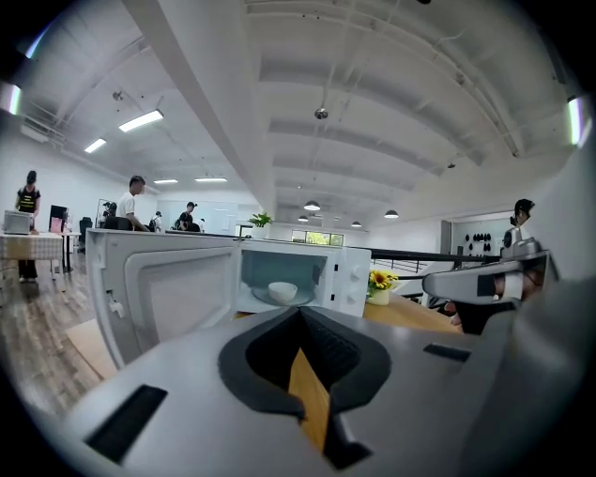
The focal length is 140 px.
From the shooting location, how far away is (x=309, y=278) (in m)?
0.697

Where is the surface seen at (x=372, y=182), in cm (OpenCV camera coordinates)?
(266.9, -202.4, 457.7)

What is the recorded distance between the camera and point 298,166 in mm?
4326

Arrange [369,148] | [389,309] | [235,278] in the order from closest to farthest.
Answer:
1. [235,278]
2. [389,309]
3. [369,148]

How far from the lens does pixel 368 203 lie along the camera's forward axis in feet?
18.733

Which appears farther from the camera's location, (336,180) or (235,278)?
(336,180)

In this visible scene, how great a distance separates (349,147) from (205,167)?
4427 millimetres

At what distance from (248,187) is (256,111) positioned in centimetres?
157.6

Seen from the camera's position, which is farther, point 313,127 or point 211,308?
point 313,127

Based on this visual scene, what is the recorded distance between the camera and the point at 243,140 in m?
1.864

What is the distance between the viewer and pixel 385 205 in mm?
5637

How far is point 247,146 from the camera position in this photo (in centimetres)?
207.0

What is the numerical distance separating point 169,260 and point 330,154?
4415mm

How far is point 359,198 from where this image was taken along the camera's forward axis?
5.350m

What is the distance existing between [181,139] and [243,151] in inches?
91.86

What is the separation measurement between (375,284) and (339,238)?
20.763 ft

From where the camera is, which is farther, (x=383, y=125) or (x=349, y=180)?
(x=349, y=180)

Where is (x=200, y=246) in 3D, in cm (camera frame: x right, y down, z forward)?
(-17.6, 1.4, 22.6)

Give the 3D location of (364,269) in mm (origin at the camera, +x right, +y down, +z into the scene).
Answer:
(221, 101, 437)

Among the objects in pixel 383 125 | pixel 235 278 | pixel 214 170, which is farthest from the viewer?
pixel 214 170

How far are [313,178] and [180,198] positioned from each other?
16.405 feet

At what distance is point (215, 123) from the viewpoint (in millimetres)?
1144

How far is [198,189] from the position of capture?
175.45 inches
